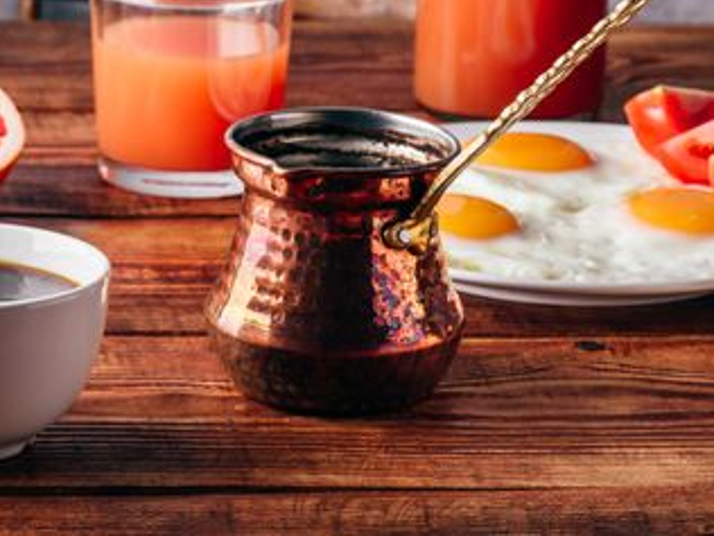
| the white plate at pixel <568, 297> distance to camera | 106 centimetres |
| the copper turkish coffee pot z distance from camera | 95 centimetres |
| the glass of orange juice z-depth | 121 centimetres |
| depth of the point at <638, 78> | 141 centimetres |
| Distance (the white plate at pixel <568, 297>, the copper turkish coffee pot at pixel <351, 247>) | 14 centimetres |
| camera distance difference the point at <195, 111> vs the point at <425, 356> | 25 centimetres |
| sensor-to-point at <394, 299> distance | 95 centimetres |
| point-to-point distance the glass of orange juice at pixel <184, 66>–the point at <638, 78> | 30 centimetres |
